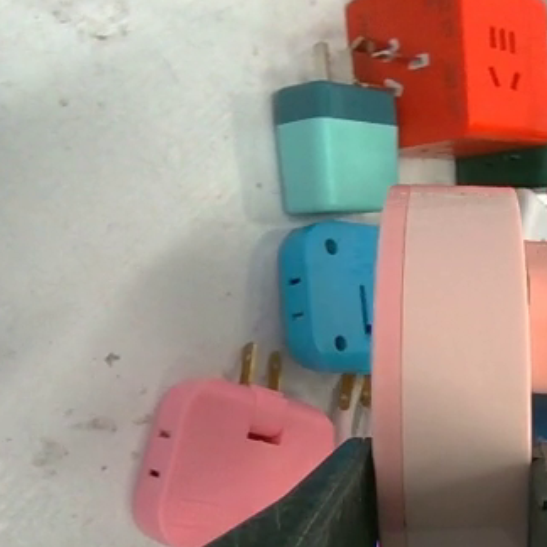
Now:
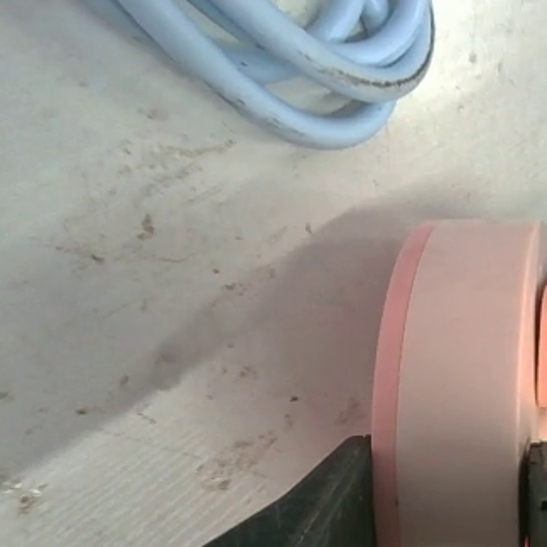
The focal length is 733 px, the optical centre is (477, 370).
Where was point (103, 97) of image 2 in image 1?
out of view
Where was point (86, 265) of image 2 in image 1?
out of view
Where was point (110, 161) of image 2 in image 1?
out of view
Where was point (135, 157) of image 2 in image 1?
out of view
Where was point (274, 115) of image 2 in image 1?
out of view
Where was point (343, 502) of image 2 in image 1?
on the gripper
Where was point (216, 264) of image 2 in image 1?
out of view
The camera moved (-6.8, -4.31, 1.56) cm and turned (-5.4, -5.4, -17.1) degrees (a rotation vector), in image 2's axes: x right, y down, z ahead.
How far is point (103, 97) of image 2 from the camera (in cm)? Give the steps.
Match in image 1: out of view, so can't triangulate
Estimated depth ≈ 13.8 cm
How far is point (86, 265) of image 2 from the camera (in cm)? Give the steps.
Match in image 1: out of view, so can't triangulate
Estimated depth ≈ 14.7 cm
